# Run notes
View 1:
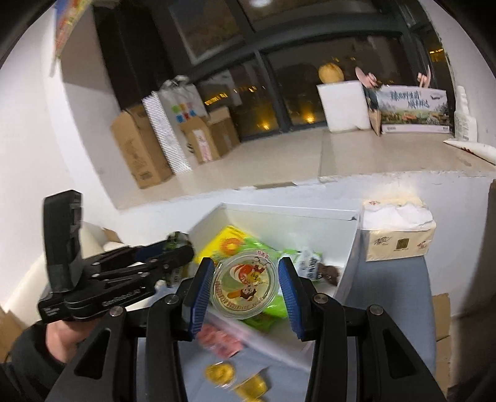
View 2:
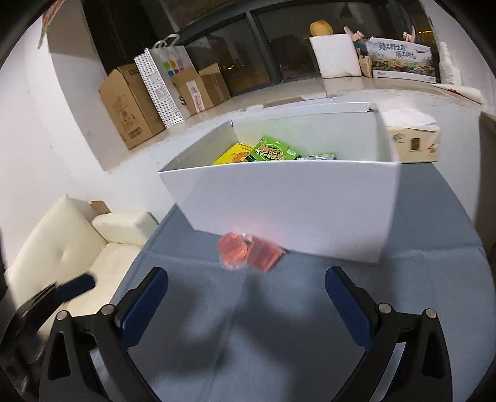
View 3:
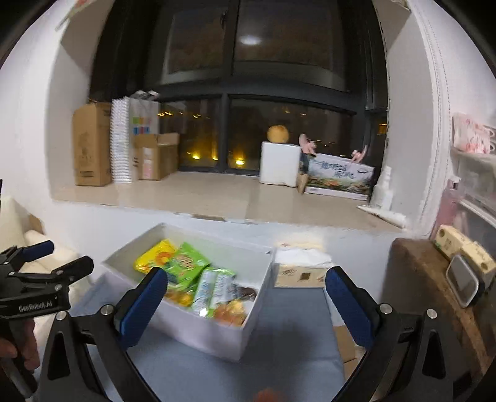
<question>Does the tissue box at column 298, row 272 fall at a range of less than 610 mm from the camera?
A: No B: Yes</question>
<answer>B</answer>
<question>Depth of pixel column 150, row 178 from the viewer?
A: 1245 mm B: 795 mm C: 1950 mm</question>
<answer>B</answer>
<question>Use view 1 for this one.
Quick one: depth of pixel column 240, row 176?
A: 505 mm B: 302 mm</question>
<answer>A</answer>
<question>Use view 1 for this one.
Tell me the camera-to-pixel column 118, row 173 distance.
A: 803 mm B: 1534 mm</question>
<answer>A</answer>
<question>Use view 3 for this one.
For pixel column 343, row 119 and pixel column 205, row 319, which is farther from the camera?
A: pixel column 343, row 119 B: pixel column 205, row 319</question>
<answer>A</answer>
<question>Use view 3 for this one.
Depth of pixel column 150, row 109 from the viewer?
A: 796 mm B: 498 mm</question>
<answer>A</answer>
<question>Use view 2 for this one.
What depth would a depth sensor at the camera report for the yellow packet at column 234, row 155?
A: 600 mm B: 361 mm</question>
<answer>B</answer>
